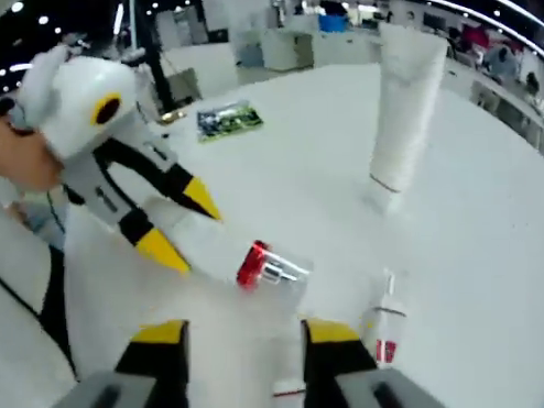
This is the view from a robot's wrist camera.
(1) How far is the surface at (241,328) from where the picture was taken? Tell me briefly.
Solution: 0.163 m.
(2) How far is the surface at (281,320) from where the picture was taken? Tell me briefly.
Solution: 0.166 m.
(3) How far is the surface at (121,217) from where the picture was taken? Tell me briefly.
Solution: 0.144 m.
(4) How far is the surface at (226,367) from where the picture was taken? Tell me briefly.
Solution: 0.140 m.
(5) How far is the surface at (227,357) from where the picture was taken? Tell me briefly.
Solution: 0.145 m.
